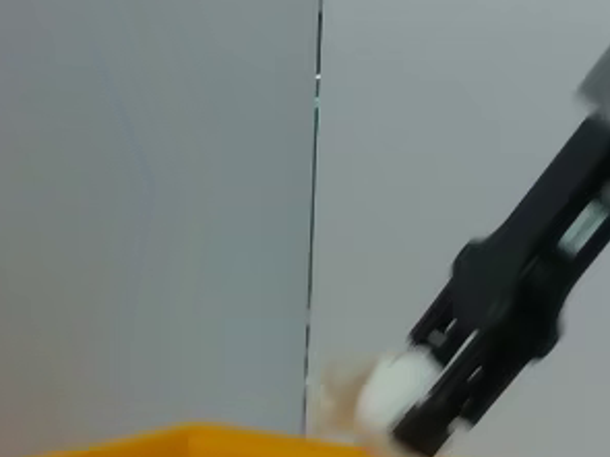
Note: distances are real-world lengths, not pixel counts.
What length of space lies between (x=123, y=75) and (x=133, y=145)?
0.134 feet

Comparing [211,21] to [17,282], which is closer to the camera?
[17,282]

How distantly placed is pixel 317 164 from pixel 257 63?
11.4 cm

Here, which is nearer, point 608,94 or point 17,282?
point 608,94

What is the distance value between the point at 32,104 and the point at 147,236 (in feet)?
0.434

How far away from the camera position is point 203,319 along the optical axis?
2.657ft

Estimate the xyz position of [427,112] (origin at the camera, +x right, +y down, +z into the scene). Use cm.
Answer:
(8.6, -8.2, 91.4)

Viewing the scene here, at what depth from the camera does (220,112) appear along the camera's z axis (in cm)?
81.8

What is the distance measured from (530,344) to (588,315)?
36.5 cm

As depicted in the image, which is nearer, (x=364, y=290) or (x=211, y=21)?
(x=211, y=21)

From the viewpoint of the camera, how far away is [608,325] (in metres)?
0.864

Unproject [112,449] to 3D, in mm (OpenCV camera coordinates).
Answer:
(-95, 110, 615)

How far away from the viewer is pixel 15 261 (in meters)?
0.636

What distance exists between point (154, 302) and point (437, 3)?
316 millimetres

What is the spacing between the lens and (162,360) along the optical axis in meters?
0.768

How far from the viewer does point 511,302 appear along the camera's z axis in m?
0.509

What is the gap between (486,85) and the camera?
898 mm

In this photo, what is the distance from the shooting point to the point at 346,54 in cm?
93.8

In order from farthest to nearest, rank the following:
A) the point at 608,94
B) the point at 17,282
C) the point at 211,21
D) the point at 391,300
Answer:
the point at 391,300
the point at 211,21
the point at 17,282
the point at 608,94

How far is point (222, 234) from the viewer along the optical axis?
0.827 meters

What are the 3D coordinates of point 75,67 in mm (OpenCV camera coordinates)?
(-123, -87, 676)

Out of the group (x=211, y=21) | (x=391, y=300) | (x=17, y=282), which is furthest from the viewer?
(x=391, y=300)

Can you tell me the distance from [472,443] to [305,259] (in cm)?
18.1
